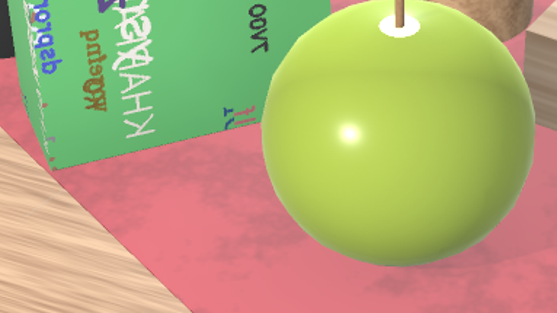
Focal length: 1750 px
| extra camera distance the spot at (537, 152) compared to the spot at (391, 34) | 74 millimeters. |
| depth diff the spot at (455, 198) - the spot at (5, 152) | -91 millimeters. |
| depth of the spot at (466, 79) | 466 millimeters. |
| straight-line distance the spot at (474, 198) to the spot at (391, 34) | 50 millimeters. |
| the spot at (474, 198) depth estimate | 469 millimeters. |
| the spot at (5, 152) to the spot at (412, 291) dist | 144 millimeters. |
